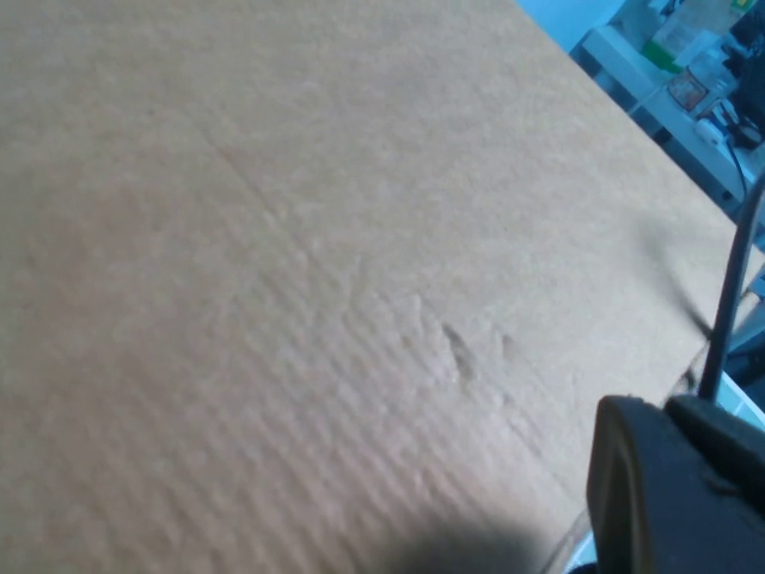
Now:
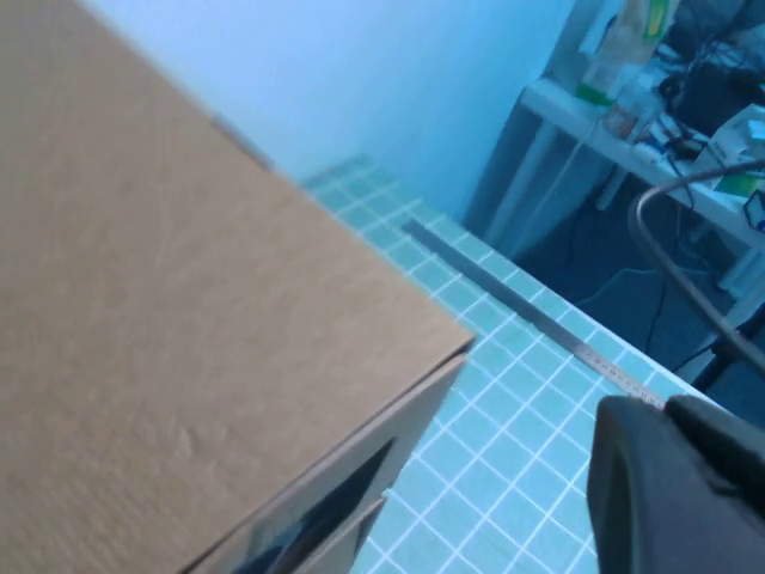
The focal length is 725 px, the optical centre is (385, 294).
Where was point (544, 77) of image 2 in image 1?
[611, 24]
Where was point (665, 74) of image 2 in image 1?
[726, 55]
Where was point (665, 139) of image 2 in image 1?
[724, 122]
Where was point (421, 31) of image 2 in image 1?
out of view
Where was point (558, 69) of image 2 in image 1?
[627, 20]
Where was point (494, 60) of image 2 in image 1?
out of view
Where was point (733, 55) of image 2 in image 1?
out of view
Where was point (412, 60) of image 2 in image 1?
out of view
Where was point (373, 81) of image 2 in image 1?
out of view
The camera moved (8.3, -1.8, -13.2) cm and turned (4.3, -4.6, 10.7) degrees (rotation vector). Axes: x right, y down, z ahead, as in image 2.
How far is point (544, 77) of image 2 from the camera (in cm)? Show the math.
In image 1: (611, 24)
Lens distortion: small
Corrected for the turn = (611, 24) rotated by (-4.3, 4.6, -10.7) degrees = (620, 36)
Parallax in x = 620 - 544 = 76 px
Pixels from centre = 620 - 385 = 235 px
Depth = (focal length * move right - pixels from centre * move ahead) / parallax = (725 * 8.3 - 235 * (-13.2)) / 76 = (6017.5 - (-3102)) / 76 = 9119.5 / 76 = 120.0 cm
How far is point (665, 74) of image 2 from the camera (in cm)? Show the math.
In image 1: (726, 55)
Lens distortion: small
Corrected for the turn = (726, 55) rotated by (-4.3, 4.6, -10.7) degrees = (743, 41)
Parallax in x = 743 - 665 = 78 px
Pixels from centre = 743 - 385 = 358 px
Depth = (focal length * move right - pixels from centre * move ahead) / parallax = (725 * 8.3 - 358 * (-13.2)) / 78 = (6017.5 - (-4725.6)) / 78 = 10743.1 / 78 = 137.7 cm
